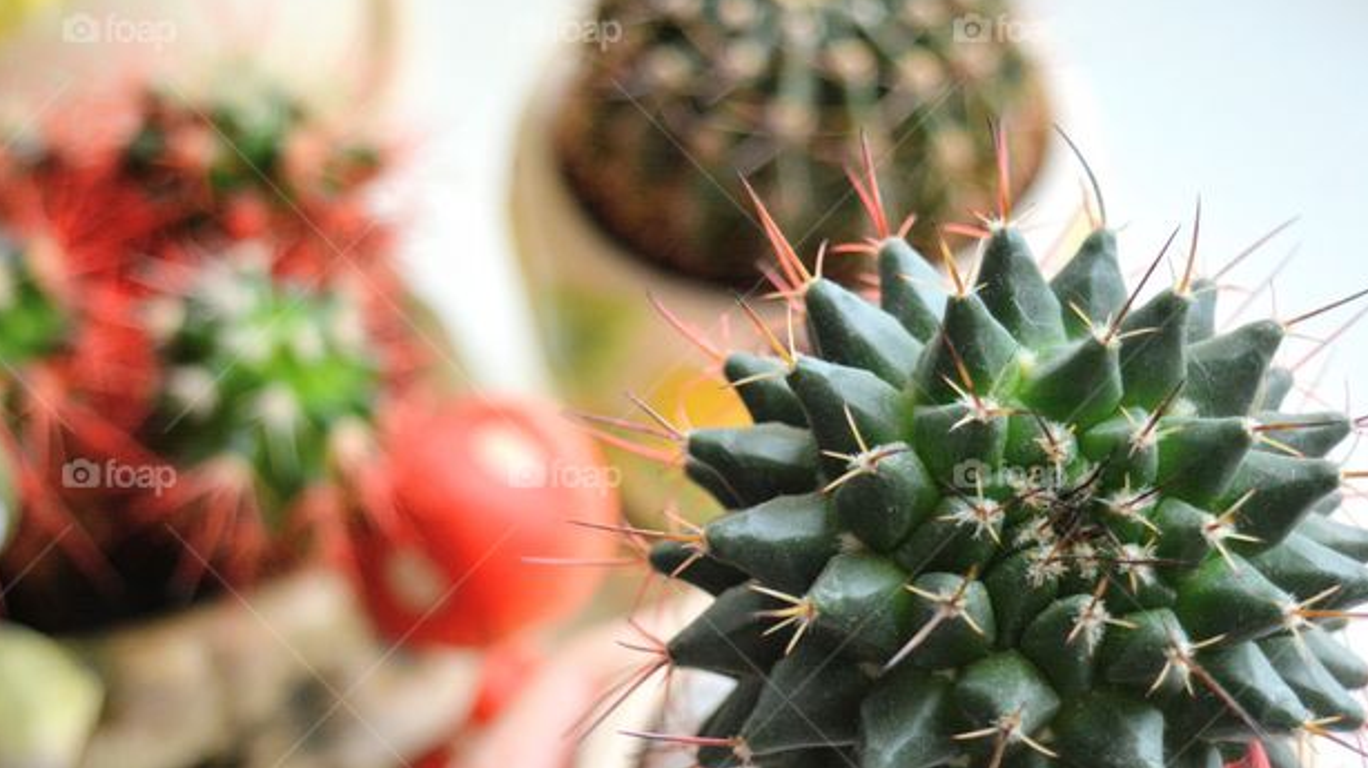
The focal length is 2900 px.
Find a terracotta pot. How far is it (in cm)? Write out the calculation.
Location: (624, 283)
Edges: (535, 314), (1075, 185)
Span in the image = √((1075 - 535)² + (314 - 185)²) = 555 px
True span ≈ 7.4 cm
Depth = focal length × true span / span in the image = 2900 × 7.4 / 555 = 38.7 cm
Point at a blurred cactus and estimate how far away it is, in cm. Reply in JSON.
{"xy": [798, 61], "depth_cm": 36.1}
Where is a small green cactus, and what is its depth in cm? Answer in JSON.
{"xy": [1019, 595], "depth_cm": 24.7}
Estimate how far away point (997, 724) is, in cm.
24.3
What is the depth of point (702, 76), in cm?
36.5
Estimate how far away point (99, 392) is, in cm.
34.4
